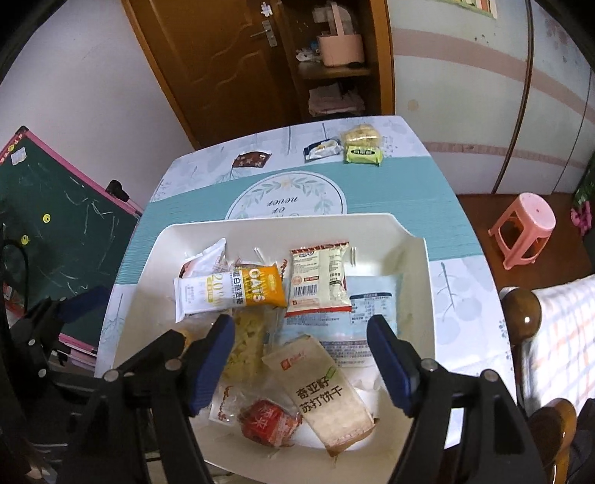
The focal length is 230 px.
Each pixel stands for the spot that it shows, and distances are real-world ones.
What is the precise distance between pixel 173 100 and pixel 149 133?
351 mm

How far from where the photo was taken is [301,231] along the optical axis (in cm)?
25.1

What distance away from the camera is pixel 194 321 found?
0.215m

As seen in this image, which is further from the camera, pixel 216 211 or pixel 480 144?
pixel 480 144

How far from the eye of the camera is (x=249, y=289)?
0.772ft

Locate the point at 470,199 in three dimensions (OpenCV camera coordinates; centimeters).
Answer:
(100.8, -26.5, 107.0)

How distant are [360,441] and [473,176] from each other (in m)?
1.348

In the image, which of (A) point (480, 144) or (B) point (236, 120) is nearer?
(A) point (480, 144)

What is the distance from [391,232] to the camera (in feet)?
0.740

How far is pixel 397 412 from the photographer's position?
163mm

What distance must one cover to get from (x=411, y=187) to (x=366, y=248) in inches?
6.71

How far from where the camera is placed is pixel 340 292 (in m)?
0.217

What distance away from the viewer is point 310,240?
0.848 ft

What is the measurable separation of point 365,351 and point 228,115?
1642 mm

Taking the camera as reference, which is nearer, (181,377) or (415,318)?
(181,377)

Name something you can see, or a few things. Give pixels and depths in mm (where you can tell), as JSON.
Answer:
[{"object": "bed", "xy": [565, 336]}, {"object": "tray", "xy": [414, 260], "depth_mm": 200}, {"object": "soda cracker packet", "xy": [323, 393], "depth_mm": 172}, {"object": "pink stool", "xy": [523, 228]}]

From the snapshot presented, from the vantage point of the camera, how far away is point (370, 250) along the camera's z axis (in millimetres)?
252

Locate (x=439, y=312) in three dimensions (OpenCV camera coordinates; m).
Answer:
(0.163, 0.078, 0.221)
